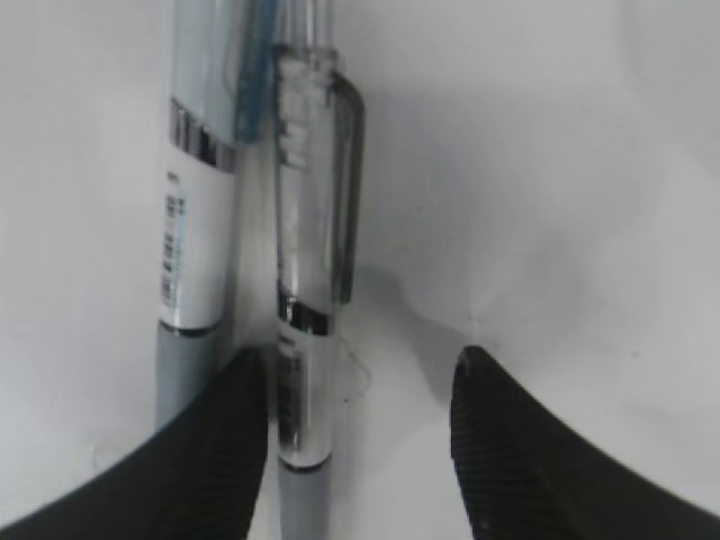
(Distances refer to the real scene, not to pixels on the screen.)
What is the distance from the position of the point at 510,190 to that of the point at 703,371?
2.66 inches

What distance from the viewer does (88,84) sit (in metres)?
0.096

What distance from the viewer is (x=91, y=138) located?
0.325ft

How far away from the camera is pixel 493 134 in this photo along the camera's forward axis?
10.5cm

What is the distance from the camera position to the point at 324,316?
0.105 metres

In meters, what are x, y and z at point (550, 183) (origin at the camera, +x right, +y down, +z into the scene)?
(0.037, -0.013, 0.109)

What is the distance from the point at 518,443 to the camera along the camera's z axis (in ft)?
0.264

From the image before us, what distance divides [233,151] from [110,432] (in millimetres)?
73

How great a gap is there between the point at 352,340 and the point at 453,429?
2.9cm

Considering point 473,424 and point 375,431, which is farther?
point 375,431

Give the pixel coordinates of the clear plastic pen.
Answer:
[305, 336]

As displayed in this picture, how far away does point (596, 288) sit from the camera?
119 millimetres

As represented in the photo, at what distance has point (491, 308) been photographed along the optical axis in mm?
119

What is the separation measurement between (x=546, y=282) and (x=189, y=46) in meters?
0.083

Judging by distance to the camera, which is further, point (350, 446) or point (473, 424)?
point (350, 446)

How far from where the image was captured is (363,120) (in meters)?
0.099

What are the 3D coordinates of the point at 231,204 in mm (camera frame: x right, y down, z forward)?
(-23, -8, 99)

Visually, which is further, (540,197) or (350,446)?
(350,446)
